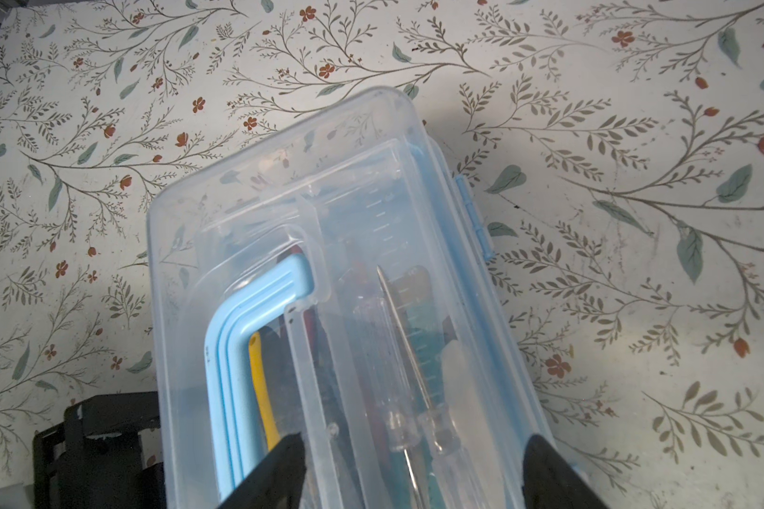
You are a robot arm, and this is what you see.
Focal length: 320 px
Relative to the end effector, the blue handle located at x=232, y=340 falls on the left.
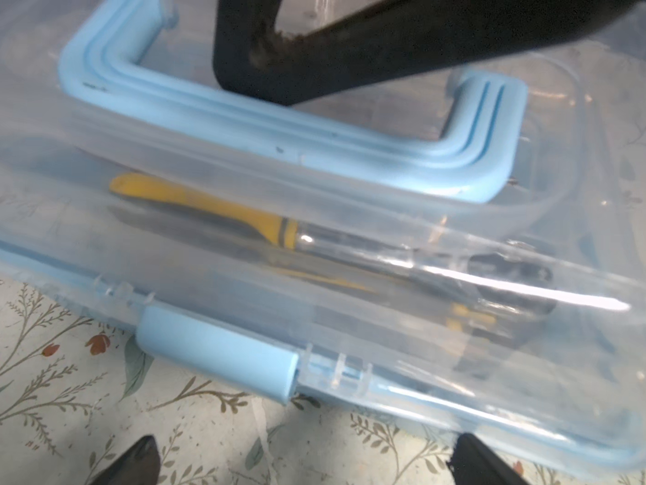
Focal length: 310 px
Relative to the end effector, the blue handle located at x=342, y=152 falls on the right.
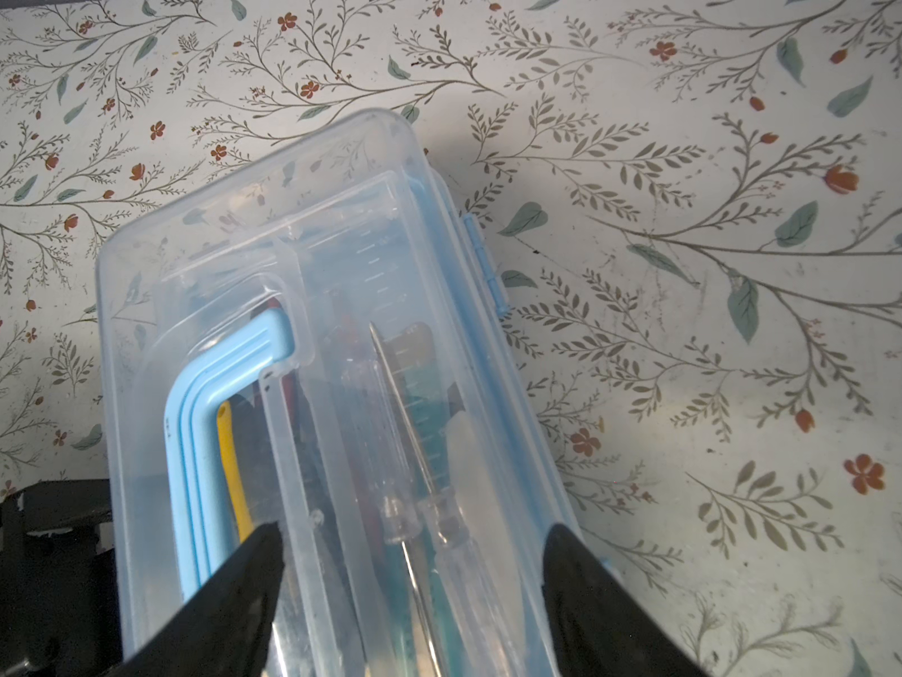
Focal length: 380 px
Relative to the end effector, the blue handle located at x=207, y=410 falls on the left.
